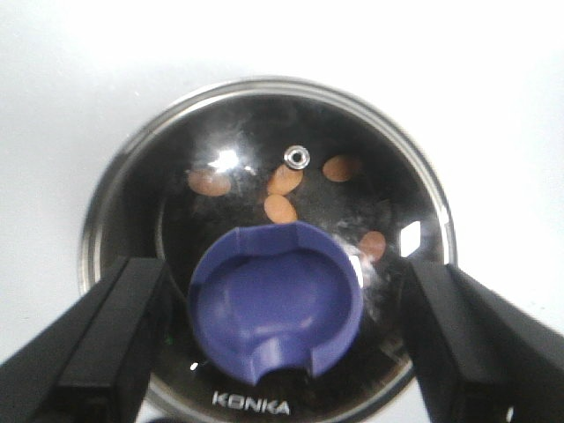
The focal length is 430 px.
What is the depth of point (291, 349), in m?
0.154
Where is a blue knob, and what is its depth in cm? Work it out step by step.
Pixel: (275, 295)
Endpoints: (189, 313), (361, 291)
Span in pixels = √((361 − 189)² + (313 − 291)²) = 173 px
Physical span ≈ 5.9 cm
Distance from the camera = focal length × physical span ÷ span in pixels = 430 × 5.9 ÷ 173 = 14.7 cm
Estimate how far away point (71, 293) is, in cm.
28.6
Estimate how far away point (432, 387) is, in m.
0.086
